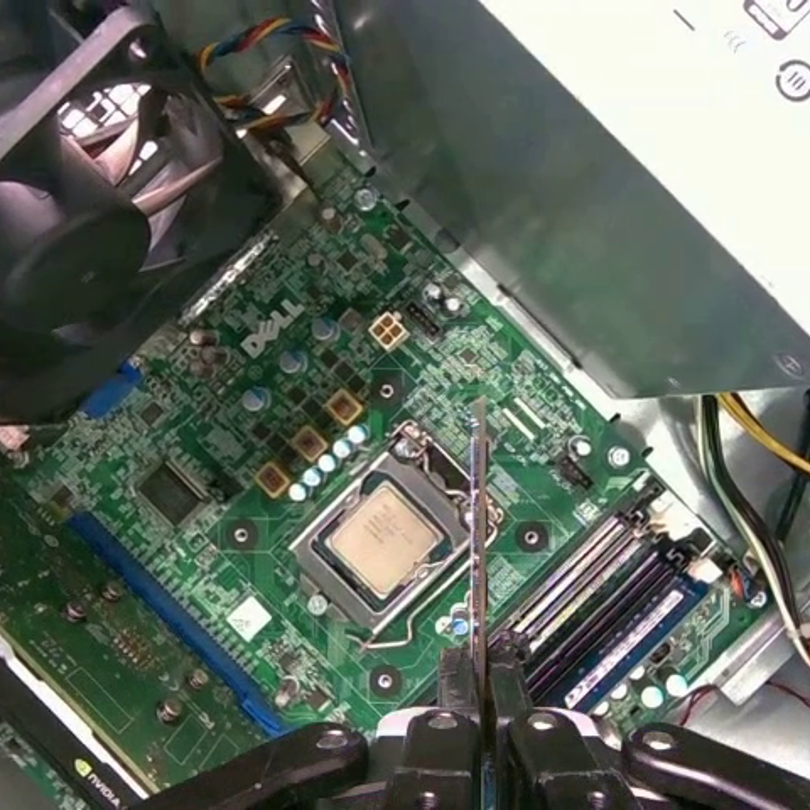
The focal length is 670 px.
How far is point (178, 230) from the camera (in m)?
0.18
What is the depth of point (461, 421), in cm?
24.5
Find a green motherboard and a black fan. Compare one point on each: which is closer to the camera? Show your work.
Green motherboard: pixel (277, 471), depth: about 23.8 cm
Black fan: pixel (53, 245), depth: about 13.4 cm
Comparison: 13.4 < 23.8
Answer: black fan
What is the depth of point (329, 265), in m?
0.25
